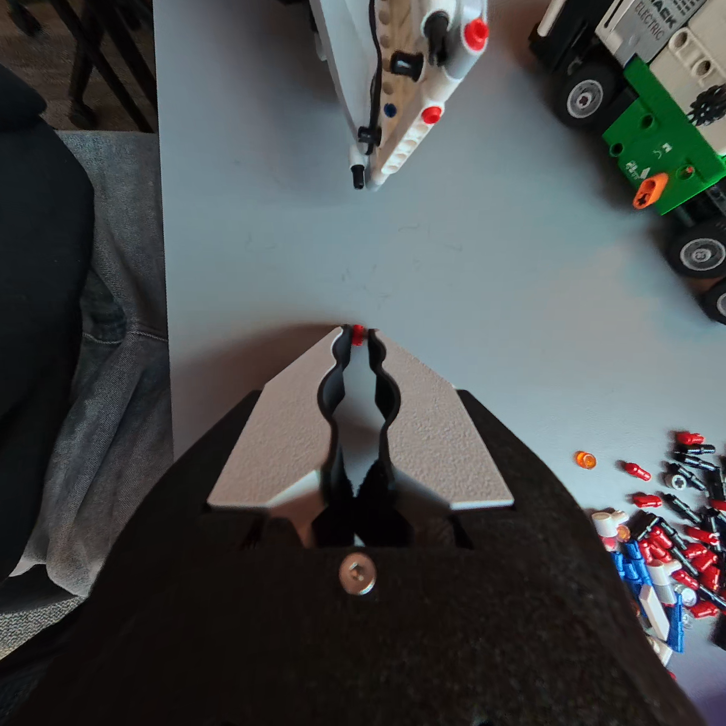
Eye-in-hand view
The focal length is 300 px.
I want to know how far the point at (695,287) is from the camera. Answer in inches. Digits only.

6.9

Let me know the depth of the point at (608,373). Answer in inches. Digits only.

6.4

What's the camera depth reading for the point at (672,458) (inches)? Digits only.

6.2

